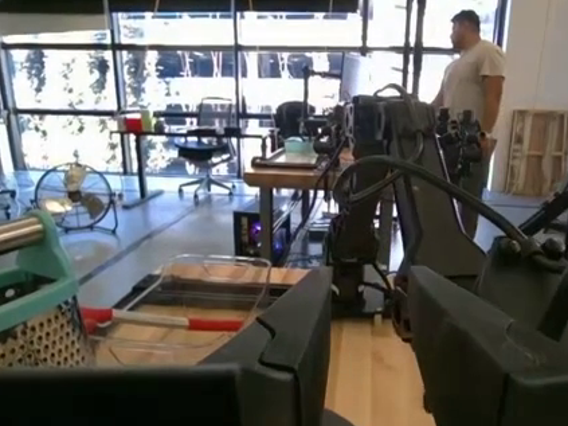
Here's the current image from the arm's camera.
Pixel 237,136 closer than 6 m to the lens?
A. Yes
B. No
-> A
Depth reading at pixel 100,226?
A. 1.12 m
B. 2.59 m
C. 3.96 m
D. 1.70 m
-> C
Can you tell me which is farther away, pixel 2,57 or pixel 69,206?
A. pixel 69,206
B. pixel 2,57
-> B
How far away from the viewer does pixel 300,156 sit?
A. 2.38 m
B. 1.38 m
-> A
